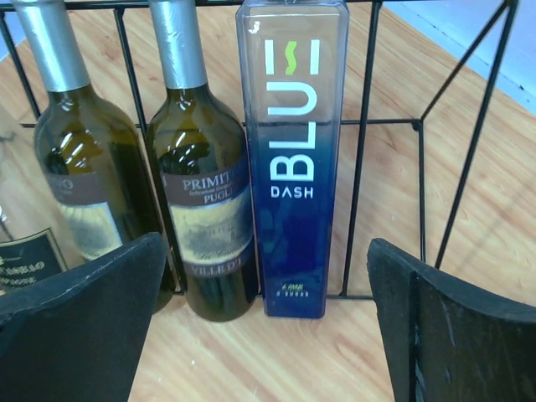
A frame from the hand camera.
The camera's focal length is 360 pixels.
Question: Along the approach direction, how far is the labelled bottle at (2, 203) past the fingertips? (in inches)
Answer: I'd say 4 in.

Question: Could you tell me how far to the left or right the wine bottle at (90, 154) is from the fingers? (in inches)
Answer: I'd say 5 in left.

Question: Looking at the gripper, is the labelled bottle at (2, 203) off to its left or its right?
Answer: That's left.

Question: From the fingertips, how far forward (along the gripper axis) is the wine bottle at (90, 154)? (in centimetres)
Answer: 10 cm along the approach axis.

